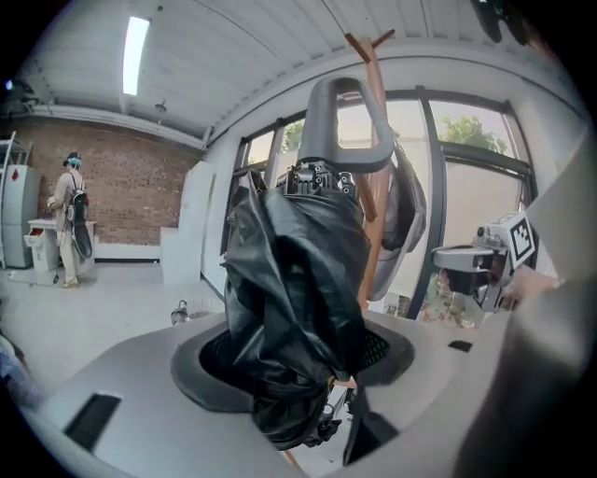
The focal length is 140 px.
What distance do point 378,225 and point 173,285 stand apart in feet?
8.793

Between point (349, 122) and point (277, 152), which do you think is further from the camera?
point (277, 152)

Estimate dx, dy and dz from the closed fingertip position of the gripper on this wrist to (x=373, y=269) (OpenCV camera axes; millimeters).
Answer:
(106, -9, 79)

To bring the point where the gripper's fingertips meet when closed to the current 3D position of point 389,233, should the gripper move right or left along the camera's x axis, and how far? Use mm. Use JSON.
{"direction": "right", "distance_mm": 131}

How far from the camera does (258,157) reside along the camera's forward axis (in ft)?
6.667

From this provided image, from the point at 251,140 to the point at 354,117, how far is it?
5.988 ft

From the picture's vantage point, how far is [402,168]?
7.04 inches

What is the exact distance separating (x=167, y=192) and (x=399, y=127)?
3754 mm

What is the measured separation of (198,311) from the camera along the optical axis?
102.1cm

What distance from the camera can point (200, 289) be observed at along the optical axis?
188.2cm

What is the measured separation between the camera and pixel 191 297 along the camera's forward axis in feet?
5.345

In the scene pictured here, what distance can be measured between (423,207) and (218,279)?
2197 mm

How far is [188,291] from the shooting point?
5.672 feet

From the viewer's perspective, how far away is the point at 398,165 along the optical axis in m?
0.183

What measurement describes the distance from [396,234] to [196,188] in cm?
246.5

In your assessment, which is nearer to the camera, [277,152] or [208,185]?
[277,152]

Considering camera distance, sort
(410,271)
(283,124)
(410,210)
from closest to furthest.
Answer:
(410,210)
(410,271)
(283,124)

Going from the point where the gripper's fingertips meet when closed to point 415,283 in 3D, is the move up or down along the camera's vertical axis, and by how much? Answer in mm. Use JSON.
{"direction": "down", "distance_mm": 272}

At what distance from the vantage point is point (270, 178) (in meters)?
1.694

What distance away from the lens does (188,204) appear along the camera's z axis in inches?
77.23

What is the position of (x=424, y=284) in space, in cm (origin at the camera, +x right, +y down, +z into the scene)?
(85.2, 29.9, 71.7)

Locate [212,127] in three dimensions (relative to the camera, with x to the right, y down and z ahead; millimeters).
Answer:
(-1730, -2309, 2197)

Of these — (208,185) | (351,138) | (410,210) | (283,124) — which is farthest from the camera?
(208,185)

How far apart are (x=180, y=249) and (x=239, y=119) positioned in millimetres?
2258

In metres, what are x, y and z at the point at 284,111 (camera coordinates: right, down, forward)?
(-0.158, -1.683, 1.478)

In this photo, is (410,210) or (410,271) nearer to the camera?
(410,210)

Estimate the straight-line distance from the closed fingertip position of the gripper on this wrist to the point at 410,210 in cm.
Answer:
19.8
